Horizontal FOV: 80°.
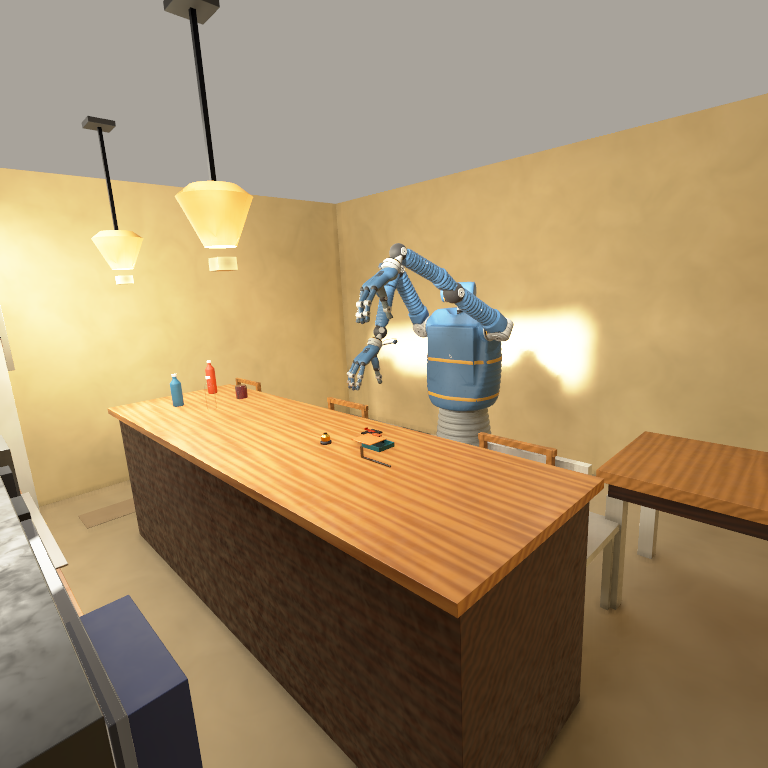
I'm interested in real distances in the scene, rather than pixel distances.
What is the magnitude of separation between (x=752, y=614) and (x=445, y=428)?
1803mm

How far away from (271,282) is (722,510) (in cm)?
456.8

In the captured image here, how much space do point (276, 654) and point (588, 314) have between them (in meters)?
3.29

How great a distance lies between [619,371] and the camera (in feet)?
12.01

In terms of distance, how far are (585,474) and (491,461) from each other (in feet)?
1.17

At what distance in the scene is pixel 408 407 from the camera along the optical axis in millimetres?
5437

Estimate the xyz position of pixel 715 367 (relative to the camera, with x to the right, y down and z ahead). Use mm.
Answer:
(2328, -116, 3201)

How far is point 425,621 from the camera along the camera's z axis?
4.049ft

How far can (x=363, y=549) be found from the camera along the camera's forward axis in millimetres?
1303

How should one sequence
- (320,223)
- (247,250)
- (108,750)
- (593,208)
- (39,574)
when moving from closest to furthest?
(108,750), (39,574), (593,208), (247,250), (320,223)

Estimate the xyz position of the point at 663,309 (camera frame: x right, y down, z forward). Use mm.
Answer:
(2061, -549, 3362)

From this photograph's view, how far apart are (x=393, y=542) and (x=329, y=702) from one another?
86.5cm

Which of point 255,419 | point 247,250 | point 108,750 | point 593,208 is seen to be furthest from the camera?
point 247,250

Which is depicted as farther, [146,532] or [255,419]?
[146,532]

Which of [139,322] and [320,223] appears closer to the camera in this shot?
[139,322]

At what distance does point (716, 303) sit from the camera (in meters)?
3.13

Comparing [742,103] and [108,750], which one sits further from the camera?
[742,103]

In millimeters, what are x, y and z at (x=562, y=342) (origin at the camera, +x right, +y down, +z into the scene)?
(1547, -360, 3951)

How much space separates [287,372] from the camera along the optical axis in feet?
17.97

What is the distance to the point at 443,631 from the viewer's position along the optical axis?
119.0 cm

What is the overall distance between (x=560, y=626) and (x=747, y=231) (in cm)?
285.0

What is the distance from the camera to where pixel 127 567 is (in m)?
2.95

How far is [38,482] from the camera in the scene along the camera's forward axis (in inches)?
152.25
